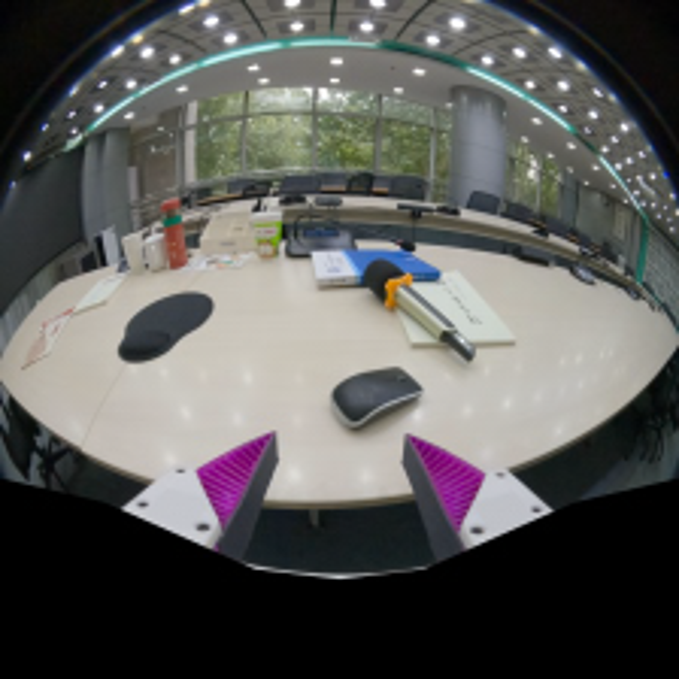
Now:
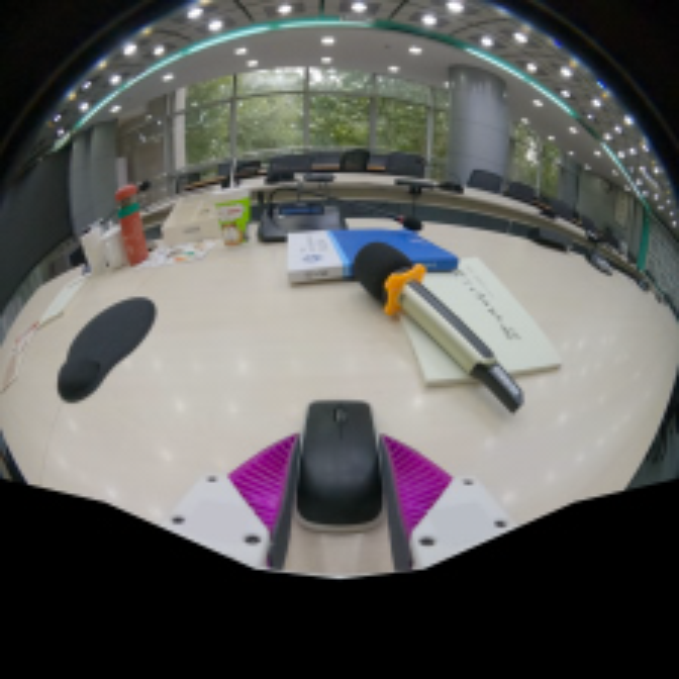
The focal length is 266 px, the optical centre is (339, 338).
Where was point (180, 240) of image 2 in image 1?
[216, 251]
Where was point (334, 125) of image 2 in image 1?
[340, 145]
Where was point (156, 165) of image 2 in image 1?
[166, 177]
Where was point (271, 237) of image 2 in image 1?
[296, 254]
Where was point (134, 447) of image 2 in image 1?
[213, 382]
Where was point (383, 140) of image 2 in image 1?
[387, 161]
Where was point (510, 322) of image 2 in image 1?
[475, 313]
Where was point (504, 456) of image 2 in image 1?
[464, 387]
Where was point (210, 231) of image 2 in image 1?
[244, 246]
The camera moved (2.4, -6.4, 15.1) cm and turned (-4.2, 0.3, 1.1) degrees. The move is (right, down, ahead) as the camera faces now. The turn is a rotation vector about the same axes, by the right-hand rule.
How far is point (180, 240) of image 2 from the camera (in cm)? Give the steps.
In image 1: (216, 251)
Lens distortion: too large to triangulate
Estimated depth ≈ 60.0 cm
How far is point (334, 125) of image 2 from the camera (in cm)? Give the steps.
In image 1: (340, 145)
Lens distortion: too large to triangulate
Estimated depth ≈ 387.3 cm
